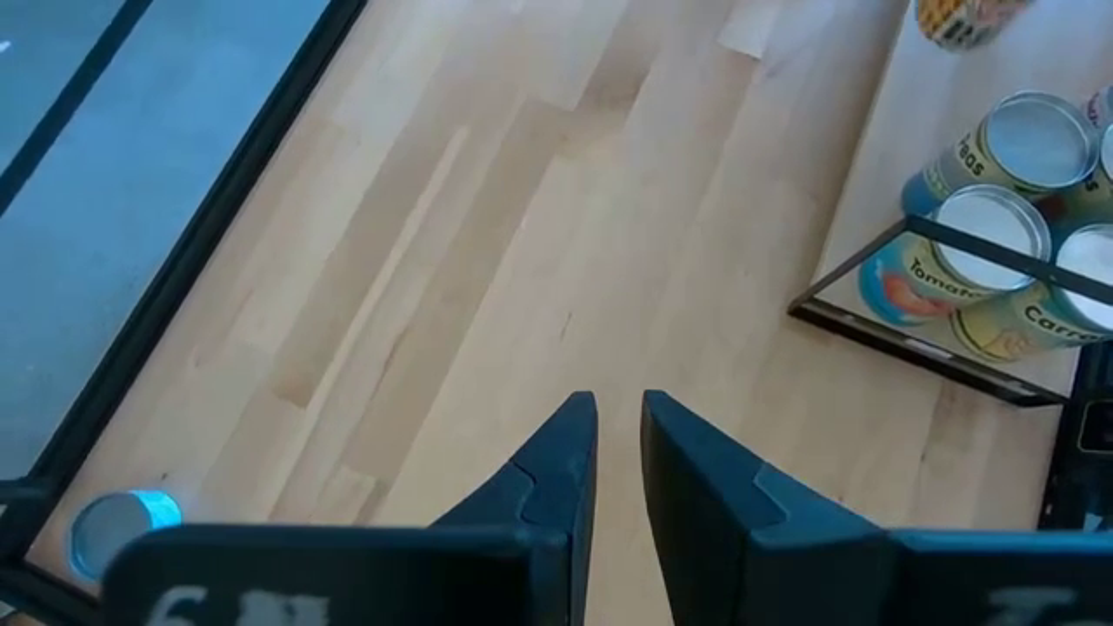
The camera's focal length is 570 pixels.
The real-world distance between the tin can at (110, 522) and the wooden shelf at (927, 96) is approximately 0.73m.
